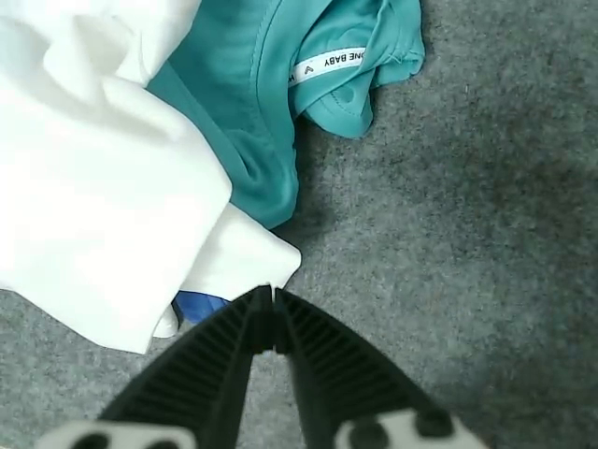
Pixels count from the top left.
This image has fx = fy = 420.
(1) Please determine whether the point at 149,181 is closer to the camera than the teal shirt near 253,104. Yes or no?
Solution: Yes.
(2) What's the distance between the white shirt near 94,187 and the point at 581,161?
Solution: 0.248 m.
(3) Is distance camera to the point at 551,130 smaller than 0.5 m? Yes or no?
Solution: Yes.
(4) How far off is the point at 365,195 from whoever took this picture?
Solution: 0.255 m.
